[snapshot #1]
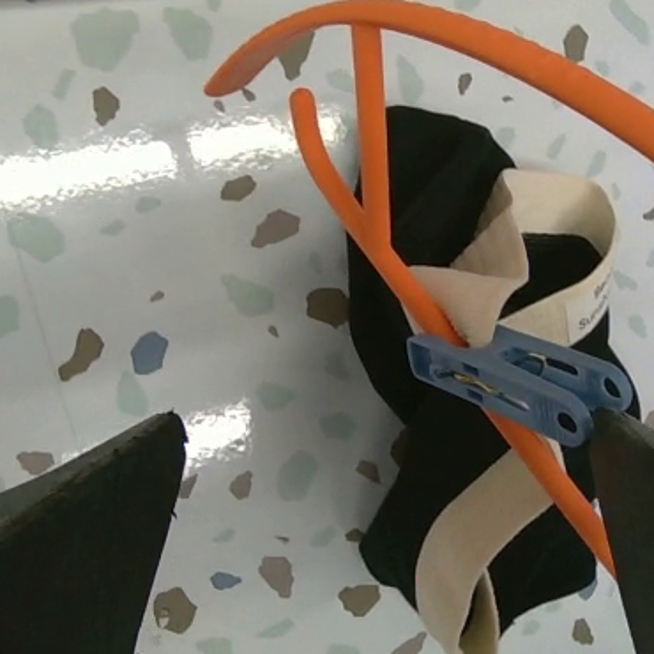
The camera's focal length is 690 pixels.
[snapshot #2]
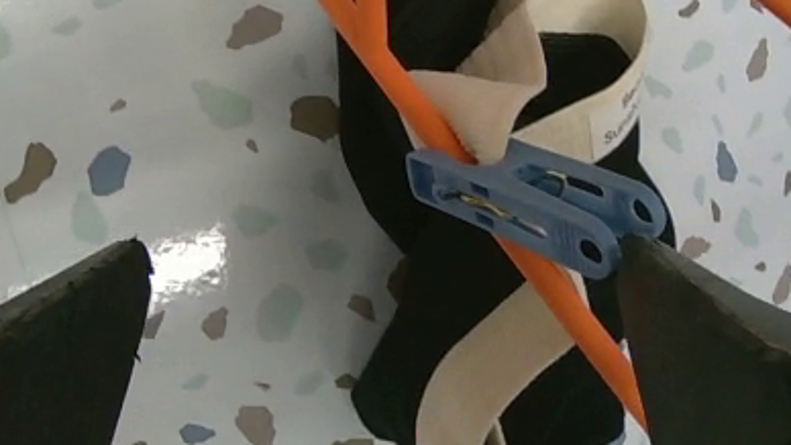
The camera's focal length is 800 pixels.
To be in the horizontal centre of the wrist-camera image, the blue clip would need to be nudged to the left.
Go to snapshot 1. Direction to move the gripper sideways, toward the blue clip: right.
